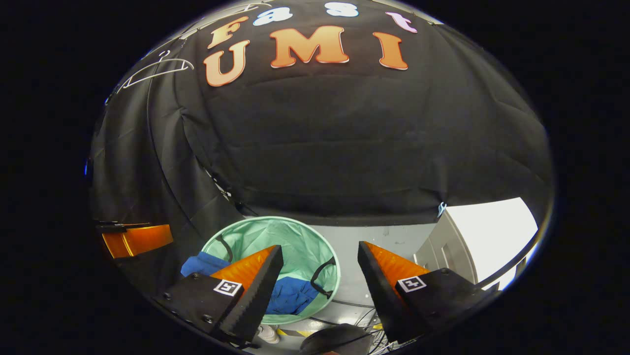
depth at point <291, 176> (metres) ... 0.920
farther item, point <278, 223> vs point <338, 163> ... point <338, 163>
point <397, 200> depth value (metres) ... 0.985
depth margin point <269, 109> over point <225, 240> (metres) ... 0.302
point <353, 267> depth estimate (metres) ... 0.862
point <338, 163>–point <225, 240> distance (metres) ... 0.688
